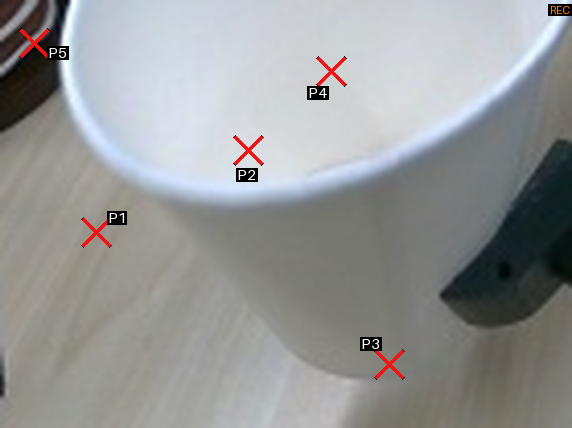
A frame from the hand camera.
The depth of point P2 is 17.7 centimeters.
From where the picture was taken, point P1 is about 29.8 centimeters away.
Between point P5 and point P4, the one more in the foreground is point P4.
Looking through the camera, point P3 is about 18.9 centimeters away.
